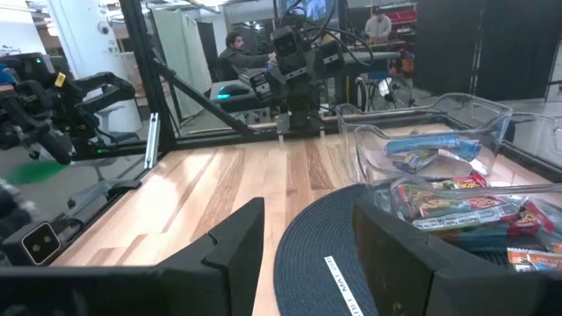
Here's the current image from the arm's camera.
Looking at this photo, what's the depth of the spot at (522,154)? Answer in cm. roughly 48.6 centimeters
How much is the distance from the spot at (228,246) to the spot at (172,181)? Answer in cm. roughly 56.7 centimeters
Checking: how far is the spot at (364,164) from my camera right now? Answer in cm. roughly 35.0 centimeters
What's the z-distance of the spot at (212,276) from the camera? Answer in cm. roughly 5.1 centimeters
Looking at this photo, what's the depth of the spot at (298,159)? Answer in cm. roughly 62.4 centimeters
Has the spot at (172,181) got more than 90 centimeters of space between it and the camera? no
